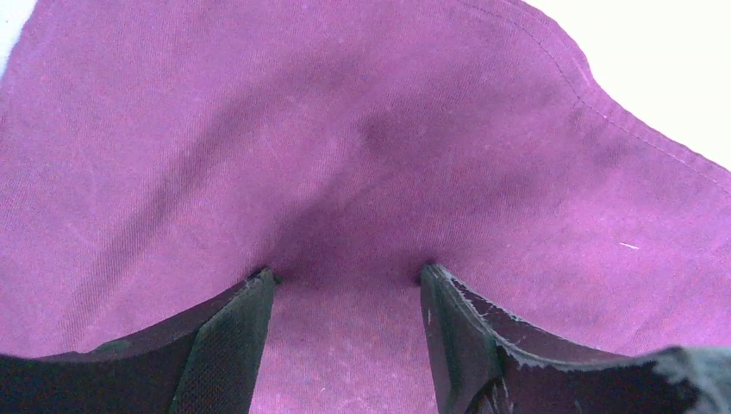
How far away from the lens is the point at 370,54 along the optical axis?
5.48 inches

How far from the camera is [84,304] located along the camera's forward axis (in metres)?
0.150

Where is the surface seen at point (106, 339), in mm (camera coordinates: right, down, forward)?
(-110, 54, 152)

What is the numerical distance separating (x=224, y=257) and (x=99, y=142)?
6.5 cm

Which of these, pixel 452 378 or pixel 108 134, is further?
pixel 108 134

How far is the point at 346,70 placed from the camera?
0.140 meters

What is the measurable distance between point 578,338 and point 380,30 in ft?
0.488

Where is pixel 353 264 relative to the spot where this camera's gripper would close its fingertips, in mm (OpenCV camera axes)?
(1, -3, 1)

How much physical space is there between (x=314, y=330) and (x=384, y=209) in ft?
0.190

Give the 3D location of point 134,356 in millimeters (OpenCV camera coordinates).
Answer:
(-40, 25, 63)

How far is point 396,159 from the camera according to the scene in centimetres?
14.4

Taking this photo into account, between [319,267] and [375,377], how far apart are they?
0.053 m

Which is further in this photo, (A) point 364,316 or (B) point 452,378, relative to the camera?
(A) point 364,316

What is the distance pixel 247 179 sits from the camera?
0.474 feet

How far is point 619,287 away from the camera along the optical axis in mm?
152

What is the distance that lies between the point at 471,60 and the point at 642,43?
0.218 ft

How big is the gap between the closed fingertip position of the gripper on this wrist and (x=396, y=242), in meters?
0.021

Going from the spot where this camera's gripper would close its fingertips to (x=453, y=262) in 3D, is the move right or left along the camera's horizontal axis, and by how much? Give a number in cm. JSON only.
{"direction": "right", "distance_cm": 4.1}

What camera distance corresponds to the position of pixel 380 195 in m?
0.146

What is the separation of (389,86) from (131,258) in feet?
0.404

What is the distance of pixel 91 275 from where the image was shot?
0.488 ft

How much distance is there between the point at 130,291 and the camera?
0.491 feet

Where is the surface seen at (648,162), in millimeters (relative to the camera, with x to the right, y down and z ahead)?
(111, -19, 146)

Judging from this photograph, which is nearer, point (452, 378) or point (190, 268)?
point (452, 378)

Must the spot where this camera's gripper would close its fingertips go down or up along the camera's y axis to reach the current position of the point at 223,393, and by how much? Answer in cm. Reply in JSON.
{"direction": "down", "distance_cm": 2.2}
